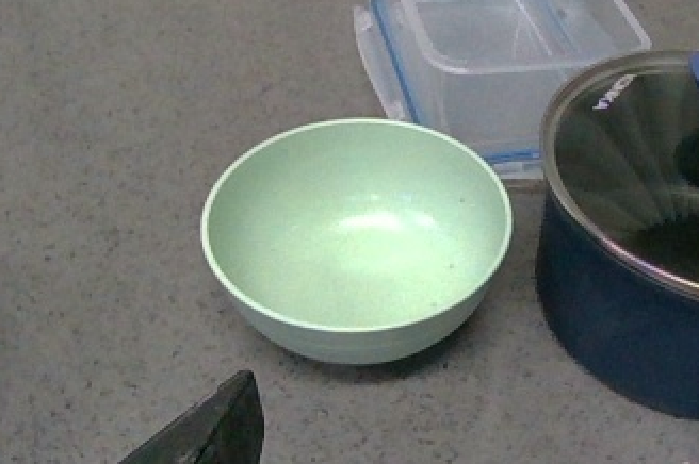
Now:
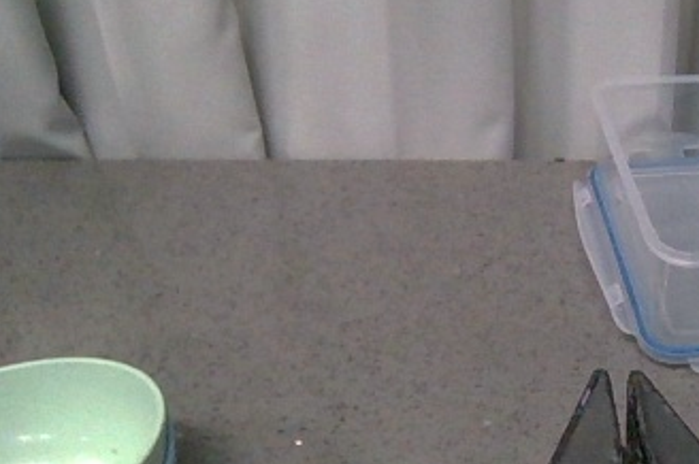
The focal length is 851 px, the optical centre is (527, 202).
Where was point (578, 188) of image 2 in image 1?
[359, 13]
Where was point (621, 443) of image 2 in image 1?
on the gripper
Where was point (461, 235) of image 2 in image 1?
[237, 62]
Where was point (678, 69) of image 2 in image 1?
out of view
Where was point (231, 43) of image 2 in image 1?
out of view
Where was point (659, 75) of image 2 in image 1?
out of view
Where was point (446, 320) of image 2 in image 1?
[224, 144]
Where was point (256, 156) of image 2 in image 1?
out of view
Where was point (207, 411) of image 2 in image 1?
out of view
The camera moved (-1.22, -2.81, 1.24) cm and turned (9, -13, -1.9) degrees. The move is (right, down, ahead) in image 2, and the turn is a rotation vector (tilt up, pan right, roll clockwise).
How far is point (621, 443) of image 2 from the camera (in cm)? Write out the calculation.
Same point in image 1: it moves with the camera, so can't triangulate
Depth ≈ 8.6 cm
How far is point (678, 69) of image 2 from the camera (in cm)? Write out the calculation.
Same point in image 1: out of view, so can't triangulate
Depth ≈ 63.5 cm
